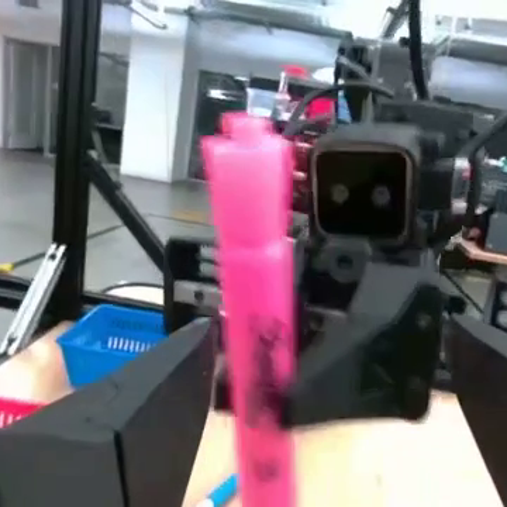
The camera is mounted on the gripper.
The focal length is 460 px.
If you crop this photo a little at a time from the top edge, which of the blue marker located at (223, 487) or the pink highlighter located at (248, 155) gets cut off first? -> The pink highlighter.
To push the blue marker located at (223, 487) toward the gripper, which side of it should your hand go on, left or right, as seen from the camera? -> Left.
